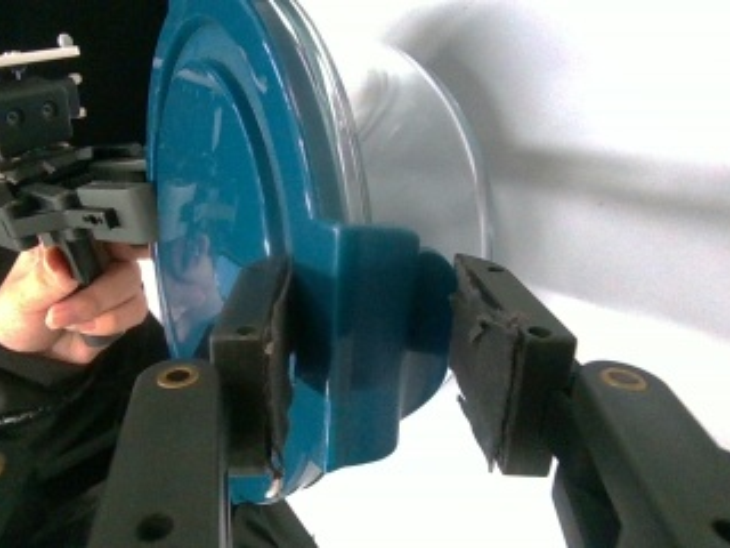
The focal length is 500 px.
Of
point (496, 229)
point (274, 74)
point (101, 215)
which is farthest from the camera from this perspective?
point (101, 215)

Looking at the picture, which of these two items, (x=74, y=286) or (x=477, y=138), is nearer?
(x=477, y=138)

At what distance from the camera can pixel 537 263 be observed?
0.480 ft

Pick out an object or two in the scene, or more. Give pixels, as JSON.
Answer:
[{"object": "blue lid", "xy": [215, 206]}]

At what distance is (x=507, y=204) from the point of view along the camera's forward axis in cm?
15.4

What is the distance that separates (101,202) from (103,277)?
3.61 inches

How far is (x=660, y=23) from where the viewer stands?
125 mm

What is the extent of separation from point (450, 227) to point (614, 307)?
0.050m

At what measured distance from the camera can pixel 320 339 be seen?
0.093 meters

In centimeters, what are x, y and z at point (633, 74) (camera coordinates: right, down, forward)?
(6.6, -5.0, 12.9)

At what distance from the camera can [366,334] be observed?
0.092 m

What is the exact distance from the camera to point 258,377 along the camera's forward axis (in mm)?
71

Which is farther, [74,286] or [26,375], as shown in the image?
[26,375]

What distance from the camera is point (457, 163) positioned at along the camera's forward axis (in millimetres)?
162

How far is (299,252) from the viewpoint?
0.097 meters

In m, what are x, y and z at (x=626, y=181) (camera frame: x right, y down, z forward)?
(0.064, -0.023, 0.129)

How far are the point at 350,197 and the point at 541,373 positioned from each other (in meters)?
0.046

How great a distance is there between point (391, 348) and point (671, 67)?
96 mm
